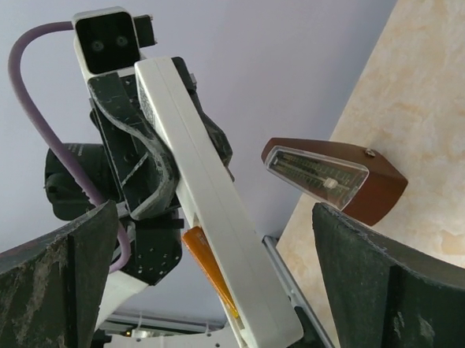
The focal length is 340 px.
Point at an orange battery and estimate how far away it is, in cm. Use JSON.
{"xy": [195, 239], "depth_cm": 14.8}
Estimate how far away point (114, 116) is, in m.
0.203
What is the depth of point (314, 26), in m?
0.655
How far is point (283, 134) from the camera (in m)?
0.727
